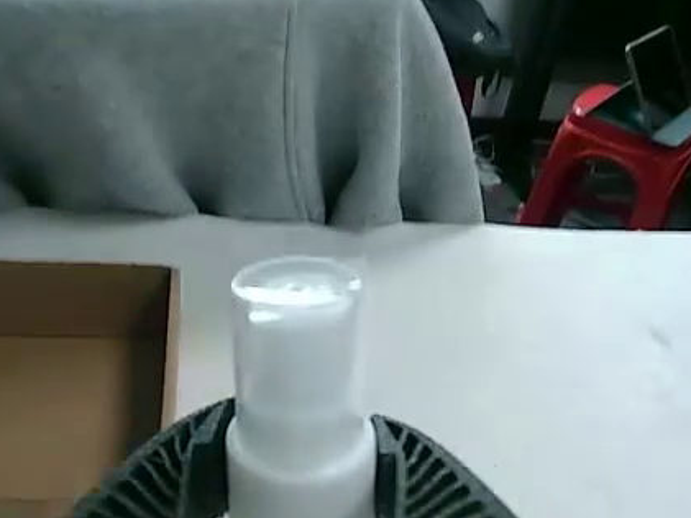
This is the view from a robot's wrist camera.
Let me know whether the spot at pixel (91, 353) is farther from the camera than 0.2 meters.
Yes.

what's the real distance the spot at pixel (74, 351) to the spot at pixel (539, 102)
1.917 meters.

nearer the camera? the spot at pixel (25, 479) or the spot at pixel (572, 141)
The spot at pixel (25, 479).

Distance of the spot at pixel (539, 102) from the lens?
2.134 meters.

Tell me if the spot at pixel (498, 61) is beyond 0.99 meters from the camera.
Yes.

